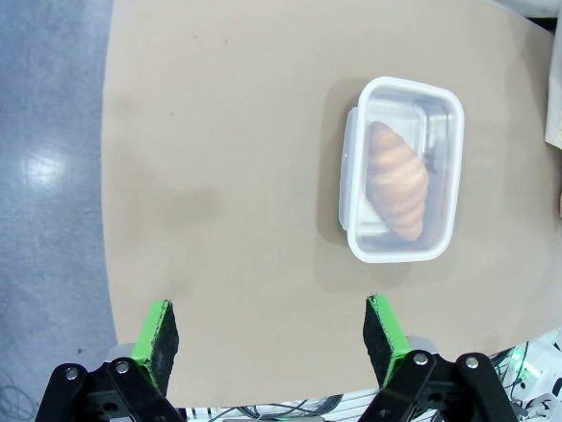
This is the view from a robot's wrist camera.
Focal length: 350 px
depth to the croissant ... 413 millimeters
